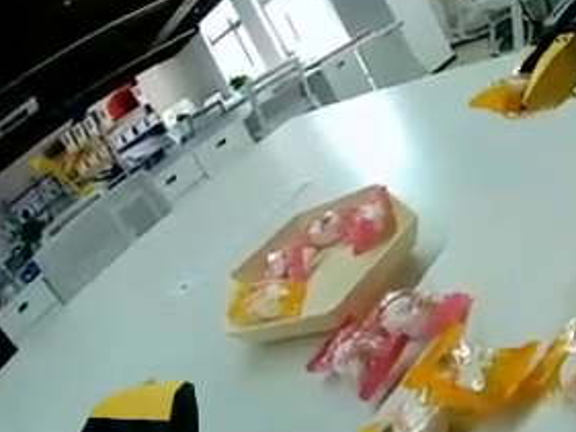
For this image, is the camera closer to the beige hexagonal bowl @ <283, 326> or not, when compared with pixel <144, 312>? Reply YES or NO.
YES
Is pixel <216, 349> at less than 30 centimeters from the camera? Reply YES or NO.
NO
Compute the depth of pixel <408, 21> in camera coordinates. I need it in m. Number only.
3.834
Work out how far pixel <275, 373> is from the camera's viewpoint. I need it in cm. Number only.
34.0
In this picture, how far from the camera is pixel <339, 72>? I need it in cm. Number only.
326.5
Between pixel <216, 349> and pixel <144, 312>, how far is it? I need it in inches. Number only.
10.2
